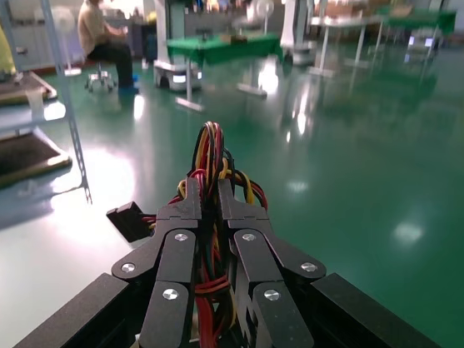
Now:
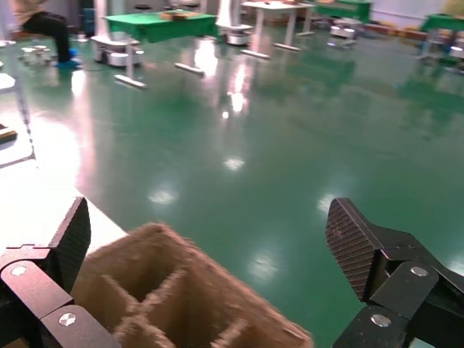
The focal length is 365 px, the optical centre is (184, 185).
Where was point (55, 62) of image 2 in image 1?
[117, 89]
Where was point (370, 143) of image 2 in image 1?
[460, 168]
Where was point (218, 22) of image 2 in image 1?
[281, 42]
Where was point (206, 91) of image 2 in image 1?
[268, 113]
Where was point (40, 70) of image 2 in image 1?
[103, 96]
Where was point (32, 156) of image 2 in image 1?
[84, 185]
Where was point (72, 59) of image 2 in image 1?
[134, 85]
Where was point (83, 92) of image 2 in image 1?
[143, 117]
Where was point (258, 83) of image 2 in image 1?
[324, 103]
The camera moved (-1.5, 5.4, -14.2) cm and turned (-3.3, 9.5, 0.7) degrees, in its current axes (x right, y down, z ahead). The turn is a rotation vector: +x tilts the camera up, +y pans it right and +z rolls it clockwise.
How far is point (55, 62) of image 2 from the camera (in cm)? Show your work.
In image 1: (117, 89)
Lens distortion: small
Corrected for the turn = (117, 89) rotated by (3.3, -9.5, -0.7) degrees = (49, 62)
Parallax in x = 49 − 55 = -6 px, too small to triangulate
Depth by eye ≈ 470.7 cm
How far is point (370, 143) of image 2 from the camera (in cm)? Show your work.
In image 1: (460, 168)
Lens distortion: small
Corrected for the turn = (460, 168) rotated by (3.3, -9.5, -0.7) degrees = (375, 147)
Parallax in x = 375 − 370 = 5 px, too small to triangulate
Depth by eye ≈ 313.9 cm
